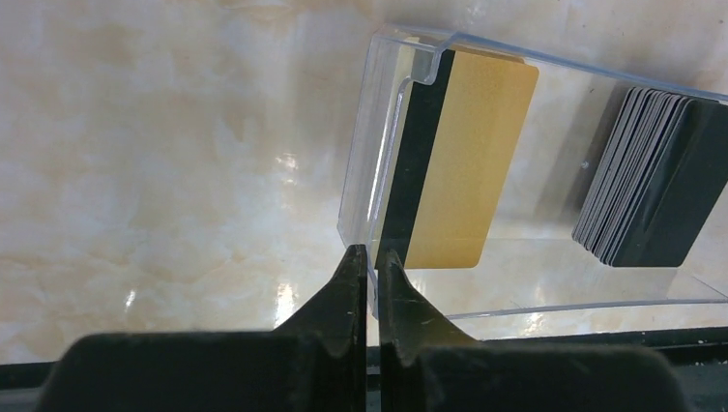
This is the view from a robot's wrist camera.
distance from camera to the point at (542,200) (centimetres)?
It's 23.7 centimetres away.

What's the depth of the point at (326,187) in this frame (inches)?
Roughly 8.3 inches.

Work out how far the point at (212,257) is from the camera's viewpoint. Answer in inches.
About 8.6 inches.

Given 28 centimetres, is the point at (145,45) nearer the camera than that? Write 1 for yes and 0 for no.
1

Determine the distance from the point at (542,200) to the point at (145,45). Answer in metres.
0.211 metres or so.

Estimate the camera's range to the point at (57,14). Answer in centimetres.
It's about 15.8 centimetres away.

